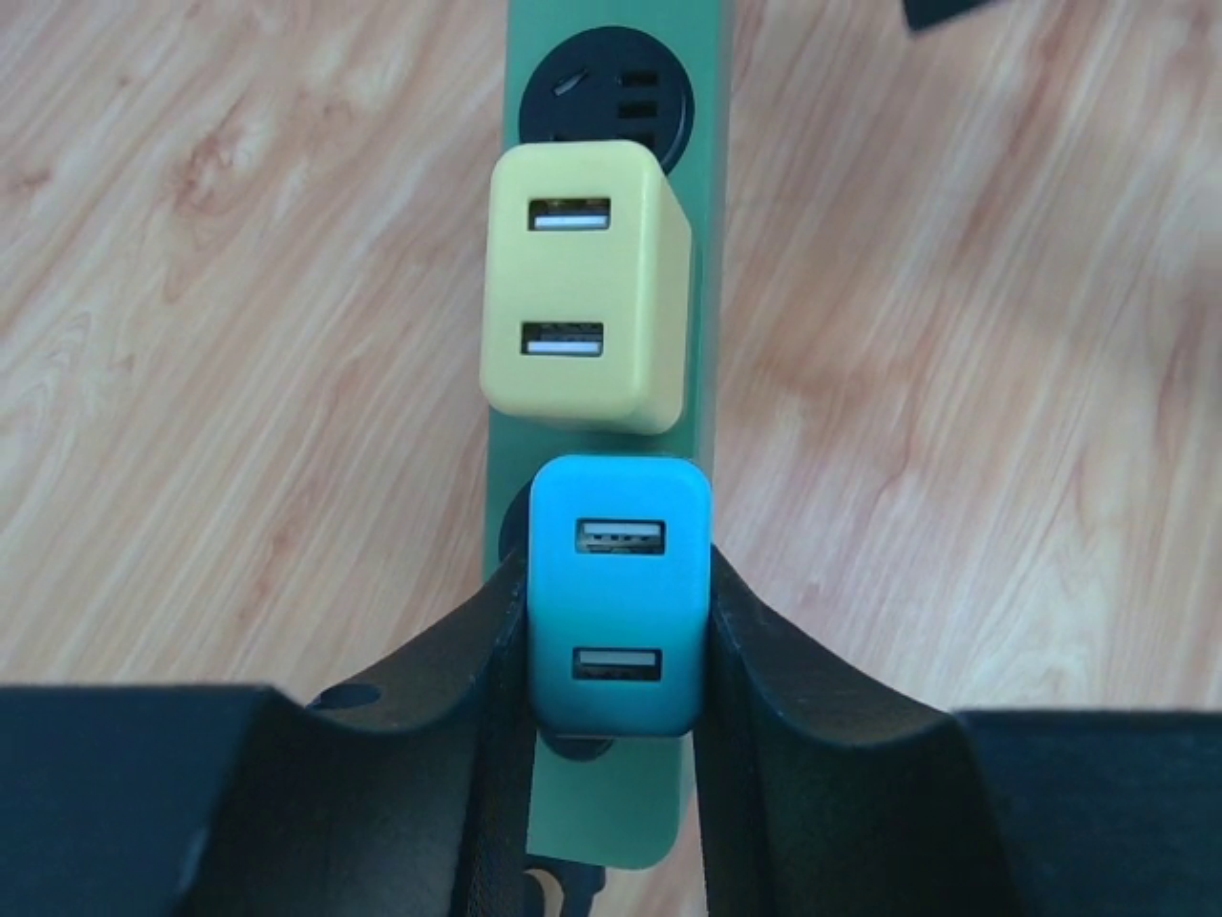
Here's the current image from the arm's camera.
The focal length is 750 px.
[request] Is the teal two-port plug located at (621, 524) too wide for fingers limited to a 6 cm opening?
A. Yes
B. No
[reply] B
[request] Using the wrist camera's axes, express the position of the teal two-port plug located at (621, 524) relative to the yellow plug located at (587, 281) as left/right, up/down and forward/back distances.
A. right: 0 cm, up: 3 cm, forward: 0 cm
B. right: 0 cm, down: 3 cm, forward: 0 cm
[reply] B
